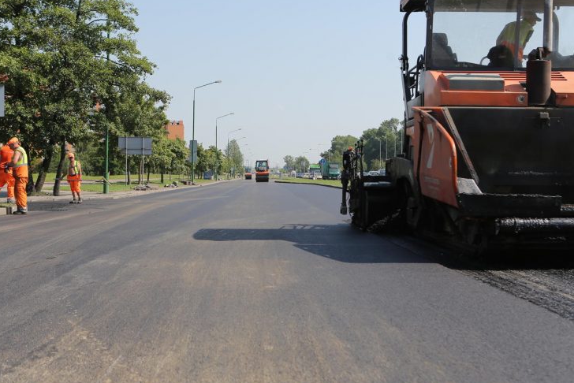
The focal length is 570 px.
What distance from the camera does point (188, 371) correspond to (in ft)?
10.7

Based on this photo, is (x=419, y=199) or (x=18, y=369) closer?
(x=18, y=369)

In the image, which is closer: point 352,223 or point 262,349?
point 262,349

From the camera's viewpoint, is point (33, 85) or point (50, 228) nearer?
point (50, 228)

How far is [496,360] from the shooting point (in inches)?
137

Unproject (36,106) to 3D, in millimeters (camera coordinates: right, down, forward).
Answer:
(-9959, -3370, 22434)

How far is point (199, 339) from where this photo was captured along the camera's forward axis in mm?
3870

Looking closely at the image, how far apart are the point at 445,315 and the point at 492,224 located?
7.31ft

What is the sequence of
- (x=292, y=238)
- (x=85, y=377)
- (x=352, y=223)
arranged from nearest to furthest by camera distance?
(x=85, y=377), (x=292, y=238), (x=352, y=223)

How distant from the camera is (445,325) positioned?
4247mm

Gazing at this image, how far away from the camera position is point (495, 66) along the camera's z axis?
7.60 m

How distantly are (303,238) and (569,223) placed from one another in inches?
175

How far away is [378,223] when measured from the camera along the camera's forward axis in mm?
10247

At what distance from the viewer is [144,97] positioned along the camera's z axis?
27145mm

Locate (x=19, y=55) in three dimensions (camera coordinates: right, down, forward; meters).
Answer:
(-10.49, -5.33, 22.05)

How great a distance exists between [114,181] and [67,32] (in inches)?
1375

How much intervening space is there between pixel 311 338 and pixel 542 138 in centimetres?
423

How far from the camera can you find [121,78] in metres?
24.6

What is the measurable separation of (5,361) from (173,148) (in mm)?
64158

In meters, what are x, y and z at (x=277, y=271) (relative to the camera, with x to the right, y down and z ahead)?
(-0.11, 0.90, 6.44)

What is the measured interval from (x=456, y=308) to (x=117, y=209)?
1380 cm

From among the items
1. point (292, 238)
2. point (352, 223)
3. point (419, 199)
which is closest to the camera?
point (419, 199)

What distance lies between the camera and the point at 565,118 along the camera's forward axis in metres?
6.66
